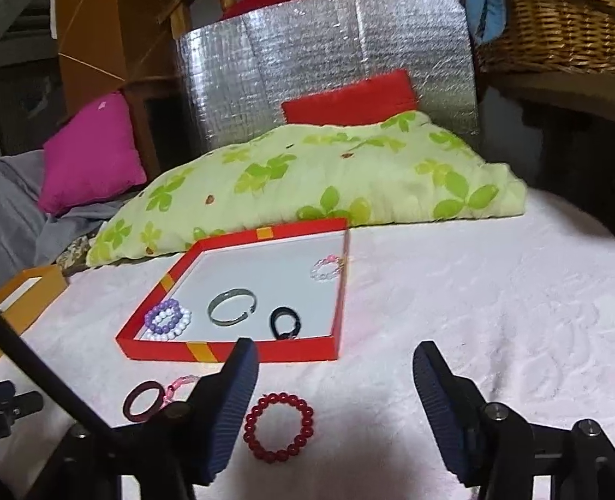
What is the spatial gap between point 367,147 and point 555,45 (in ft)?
1.486

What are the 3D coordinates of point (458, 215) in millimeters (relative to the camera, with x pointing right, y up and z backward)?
(243, 56, -500)

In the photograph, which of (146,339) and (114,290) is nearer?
(146,339)

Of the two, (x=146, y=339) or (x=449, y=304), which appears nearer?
(x=449, y=304)

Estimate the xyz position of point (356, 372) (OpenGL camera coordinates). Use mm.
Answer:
(42, -108, -280)

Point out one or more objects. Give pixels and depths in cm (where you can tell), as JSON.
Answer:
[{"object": "dark red bangle", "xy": [144, 400]}, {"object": "shallow red tray", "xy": [267, 352], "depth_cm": 30.5}, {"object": "wicker basket", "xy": [556, 26], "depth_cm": 40.3}, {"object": "red bead bracelet", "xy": [279, 427]}]

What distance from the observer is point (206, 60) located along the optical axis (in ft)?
3.383

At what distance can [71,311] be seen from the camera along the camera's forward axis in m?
0.503

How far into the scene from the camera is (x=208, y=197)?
600 millimetres

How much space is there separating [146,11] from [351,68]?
84.0cm

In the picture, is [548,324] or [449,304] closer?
[548,324]

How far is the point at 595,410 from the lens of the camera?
0.168 metres

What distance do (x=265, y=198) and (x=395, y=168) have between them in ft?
0.721

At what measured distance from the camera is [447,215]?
1.651 feet

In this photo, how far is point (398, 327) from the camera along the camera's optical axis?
1.059 ft

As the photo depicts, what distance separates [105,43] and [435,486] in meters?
1.387

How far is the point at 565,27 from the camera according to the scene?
1.287 feet

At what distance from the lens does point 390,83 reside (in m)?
0.912
